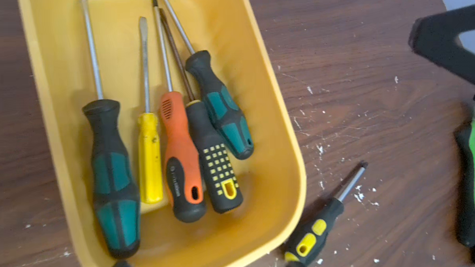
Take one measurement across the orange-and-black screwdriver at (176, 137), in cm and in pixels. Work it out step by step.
True span ≈ 19.7 cm
Endpoints: (157, 0), (189, 222)
Span in pixels = √((189 − 157)² + (222 − 0)²) = 224 px
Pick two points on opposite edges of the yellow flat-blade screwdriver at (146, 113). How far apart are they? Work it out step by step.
True span ≈ 16.1 cm
Endpoints: (140, 17), (152, 203)
Span in pixels = √((152 − 140)² + (203 − 17)²) = 186 px
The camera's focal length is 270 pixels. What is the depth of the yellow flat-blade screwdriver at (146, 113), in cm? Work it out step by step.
Depth = focal length × true span / span in pixels = 270 × 16.1 / 186 = 23.4 cm
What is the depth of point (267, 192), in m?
0.232
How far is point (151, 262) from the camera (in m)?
0.200
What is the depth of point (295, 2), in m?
0.356
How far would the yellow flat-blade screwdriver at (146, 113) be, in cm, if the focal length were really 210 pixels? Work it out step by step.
Depth = focal length × true span / span in pixels = 210 × 16.1 / 186 = 18.2 cm
